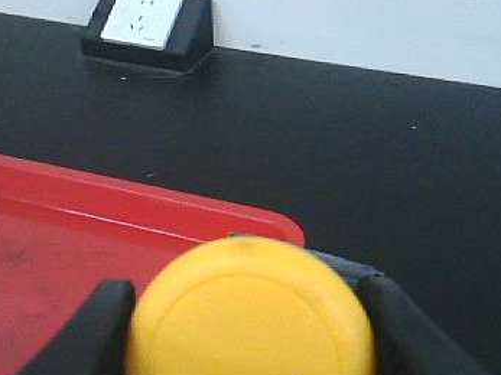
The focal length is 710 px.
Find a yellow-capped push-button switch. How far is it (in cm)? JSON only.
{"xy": [250, 343], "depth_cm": 10.1}
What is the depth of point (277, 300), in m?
0.102
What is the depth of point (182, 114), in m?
0.780
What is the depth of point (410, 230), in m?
0.609
